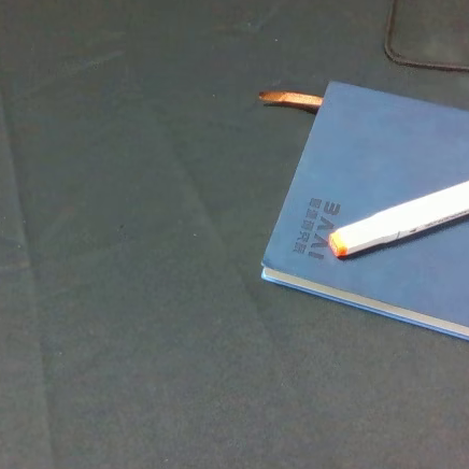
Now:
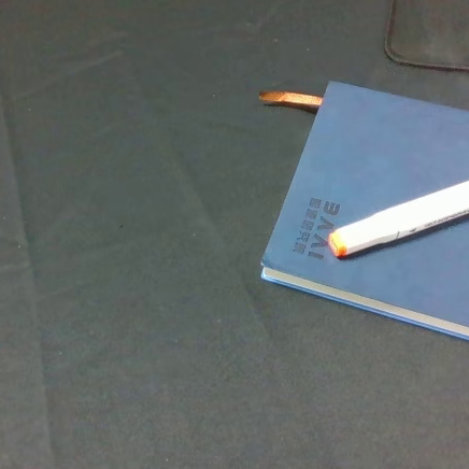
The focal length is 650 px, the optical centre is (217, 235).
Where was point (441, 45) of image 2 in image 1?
[441, 45]
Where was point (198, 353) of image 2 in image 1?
[198, 353]
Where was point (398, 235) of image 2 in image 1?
[399, 235]
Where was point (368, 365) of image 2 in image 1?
[368, 365]
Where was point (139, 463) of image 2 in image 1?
[139, 463]
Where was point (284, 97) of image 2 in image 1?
[284, 97]
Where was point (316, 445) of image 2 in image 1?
[317, 446]
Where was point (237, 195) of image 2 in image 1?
[237, 195]
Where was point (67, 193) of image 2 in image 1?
[67, 192]
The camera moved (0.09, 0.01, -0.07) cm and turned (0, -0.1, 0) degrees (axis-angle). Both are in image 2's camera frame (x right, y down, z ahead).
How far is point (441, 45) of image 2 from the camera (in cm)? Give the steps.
Match in image 1: (441, 45)
Lens distortion: small
Without the rotation = (441, 45) rotated by (0, 0.1, 0) degrees = (442, 45)
Parallax in x = 442 - 441 = 1 px, too small to triangulate
Estimated depth: about 49.2 cm
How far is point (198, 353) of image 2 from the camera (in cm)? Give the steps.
Match in image 1: (198, 353)
Lens distortion: small
Without the rotation = (198, 353) rotated by (0, 0.1, 0) degrees = (199, 353)
Parallax in x = 199 - 198 = 1 px, too small to triangulate
Estimated depth: about 36.8 cm
